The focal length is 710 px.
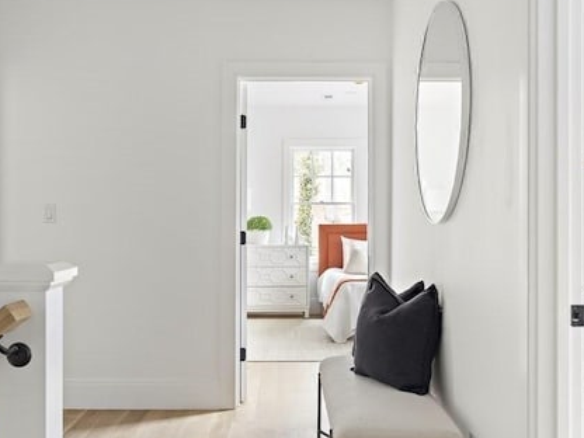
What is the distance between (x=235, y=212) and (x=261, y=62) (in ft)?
2.99

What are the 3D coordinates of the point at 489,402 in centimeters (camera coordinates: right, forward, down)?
(62, 221, 58)

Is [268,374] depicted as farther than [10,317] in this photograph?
Yes

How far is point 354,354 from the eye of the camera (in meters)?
3.00

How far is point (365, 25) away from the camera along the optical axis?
4.25 meters

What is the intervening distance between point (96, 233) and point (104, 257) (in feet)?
0.49

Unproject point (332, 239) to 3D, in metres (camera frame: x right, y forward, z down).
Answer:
(0.44, 7.83, 0.23)

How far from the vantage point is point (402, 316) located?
2.75 metres

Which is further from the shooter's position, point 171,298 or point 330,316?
point 330,316

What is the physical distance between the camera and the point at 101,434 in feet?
12.3

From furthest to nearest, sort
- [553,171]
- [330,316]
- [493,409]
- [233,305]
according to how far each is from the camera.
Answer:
[330,316]
[233,305]
[493,409]
[553,171]

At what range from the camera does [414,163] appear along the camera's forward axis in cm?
347

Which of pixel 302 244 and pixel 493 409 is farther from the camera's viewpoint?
pixel 302 244

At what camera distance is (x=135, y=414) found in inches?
162

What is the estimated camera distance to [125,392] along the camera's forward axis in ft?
13.9

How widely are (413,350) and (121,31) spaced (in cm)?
268

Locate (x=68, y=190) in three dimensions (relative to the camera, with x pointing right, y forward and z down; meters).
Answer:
(-1.34, 4.24, -0.17)

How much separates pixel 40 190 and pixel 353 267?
3.82 m

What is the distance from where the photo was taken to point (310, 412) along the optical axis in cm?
413

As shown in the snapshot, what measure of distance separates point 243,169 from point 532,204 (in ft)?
8.85

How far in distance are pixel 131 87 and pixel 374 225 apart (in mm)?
1670

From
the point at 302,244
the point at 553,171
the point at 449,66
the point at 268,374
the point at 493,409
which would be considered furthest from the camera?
the point at 302,244

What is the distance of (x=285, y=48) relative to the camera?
4.26 meters
